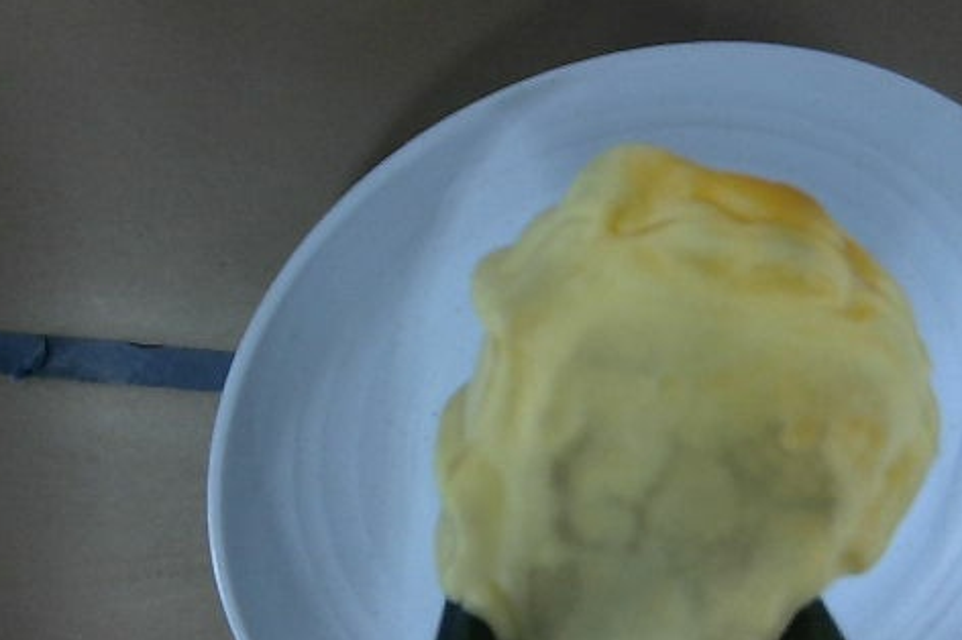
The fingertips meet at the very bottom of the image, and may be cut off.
Straight-line range from the fingertips to the plate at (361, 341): 79 mm.
